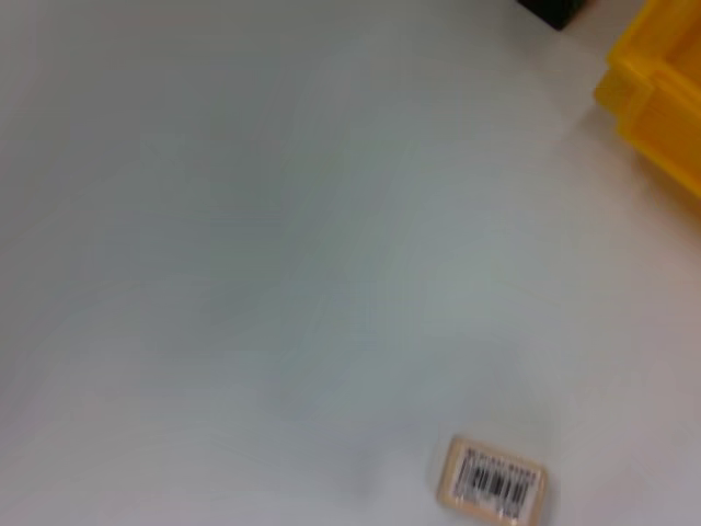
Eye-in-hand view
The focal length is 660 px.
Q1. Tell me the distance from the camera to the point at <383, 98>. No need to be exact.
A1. 266 mm.

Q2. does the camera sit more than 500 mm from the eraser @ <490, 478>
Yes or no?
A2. No.

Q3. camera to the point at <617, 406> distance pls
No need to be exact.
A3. 237 mm.

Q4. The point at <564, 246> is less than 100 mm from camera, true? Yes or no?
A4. No.

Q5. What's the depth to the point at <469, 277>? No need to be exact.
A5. 249 mm.

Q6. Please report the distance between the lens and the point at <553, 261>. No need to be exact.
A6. 249 mm.

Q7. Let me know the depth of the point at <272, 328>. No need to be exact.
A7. 248 mm.

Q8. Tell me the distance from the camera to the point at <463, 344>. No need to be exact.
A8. 244 mm.

